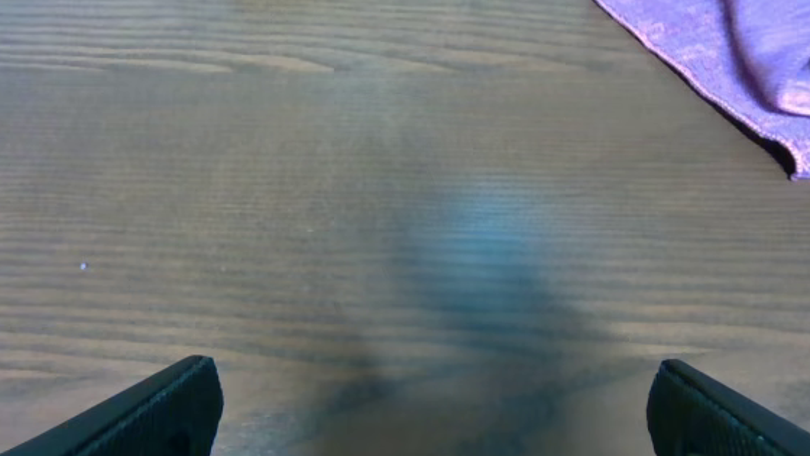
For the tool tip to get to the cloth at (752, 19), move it 8.2 inches to the right, 2.1 inches up and 10.0 inches forward.
